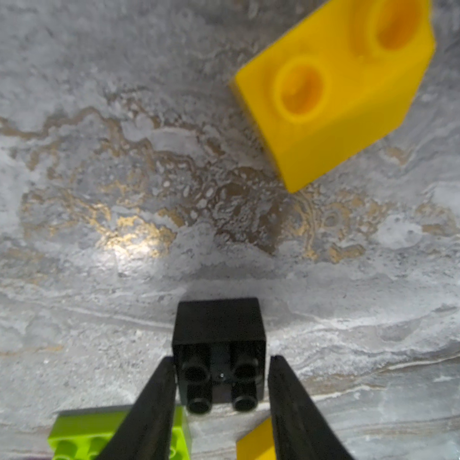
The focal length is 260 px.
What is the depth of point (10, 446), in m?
0.14
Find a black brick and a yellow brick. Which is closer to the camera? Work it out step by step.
Black brick: at (219, 338), depth ≈ 8.6 cm
Yellow brick: at (335, 91), depth ≈ 4.8 cm
Comparison: 4.8 < 8.6
Closer to the camera: yellow brick
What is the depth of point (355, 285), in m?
0.10
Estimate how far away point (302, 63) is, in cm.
4.4
